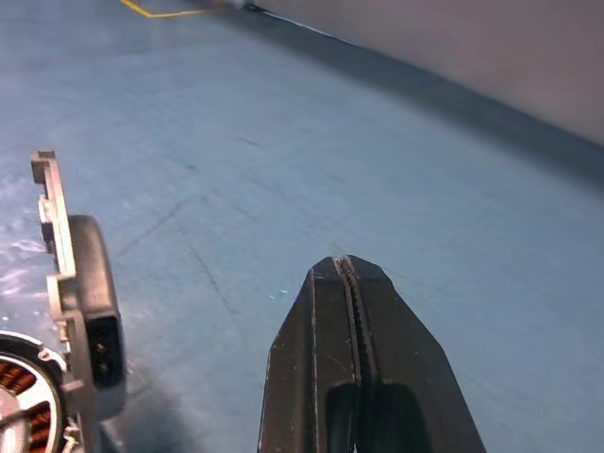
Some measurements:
pixel (120, 356) camera depth: 10.5 cm
lens-to-pixel (351, 115) distance: 42.8 cm
pixel (23, 415) / pixel (276, 151) distance: 27.1 cm
